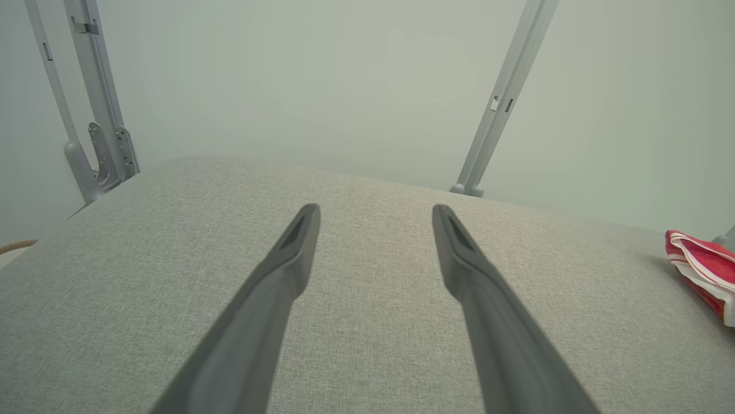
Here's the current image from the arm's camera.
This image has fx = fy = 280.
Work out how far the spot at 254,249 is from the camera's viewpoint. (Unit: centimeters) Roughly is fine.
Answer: It's 29 centimeters away.
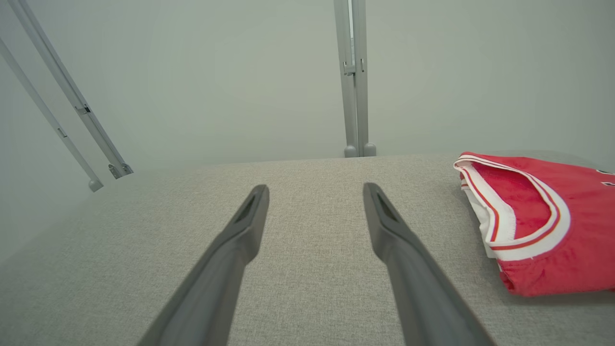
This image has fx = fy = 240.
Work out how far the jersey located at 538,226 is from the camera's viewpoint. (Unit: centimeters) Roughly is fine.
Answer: It's 21 centimeters away.
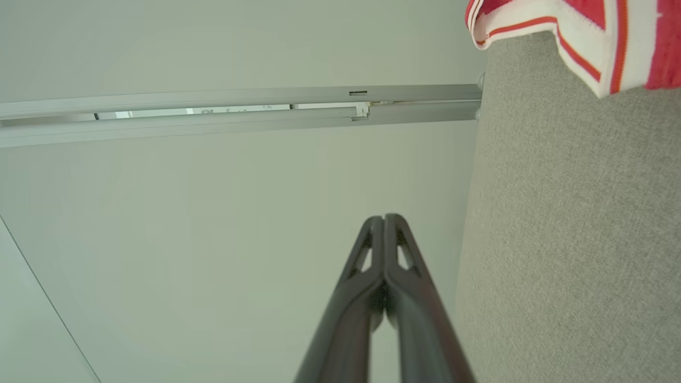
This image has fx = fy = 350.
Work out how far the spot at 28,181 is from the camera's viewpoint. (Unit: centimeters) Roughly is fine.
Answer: It's 63 centimeters away.
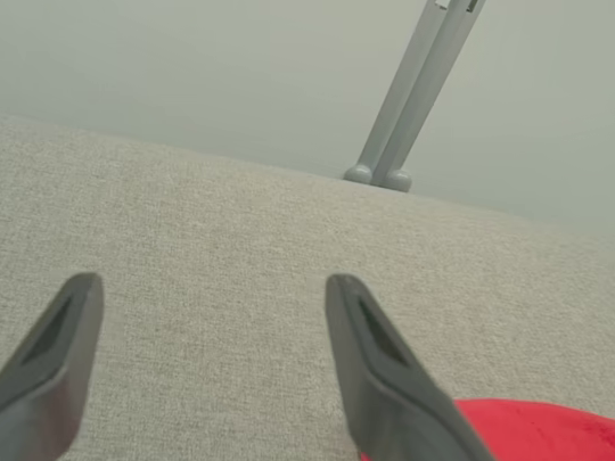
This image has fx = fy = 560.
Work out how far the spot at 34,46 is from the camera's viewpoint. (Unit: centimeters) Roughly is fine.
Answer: It's 61 centimeters away.
